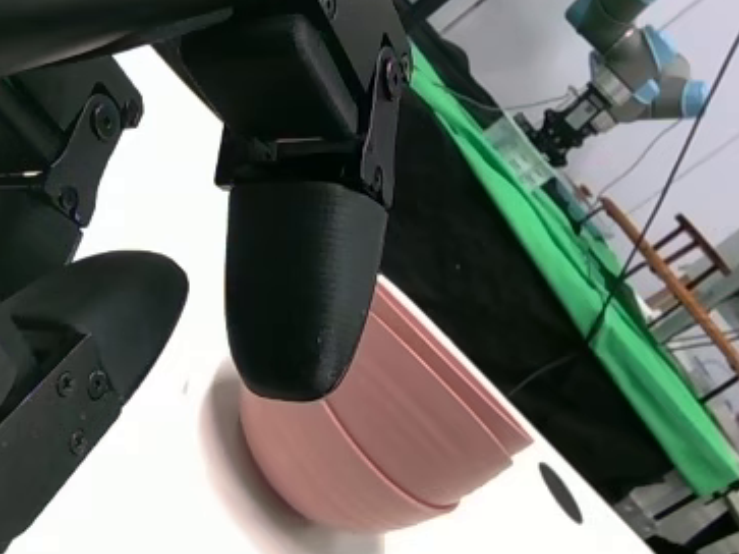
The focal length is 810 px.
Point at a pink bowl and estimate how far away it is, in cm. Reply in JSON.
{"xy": [308, 457], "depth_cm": 31.4}
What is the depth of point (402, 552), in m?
0.411
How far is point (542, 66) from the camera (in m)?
2.102
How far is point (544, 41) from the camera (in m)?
2.086
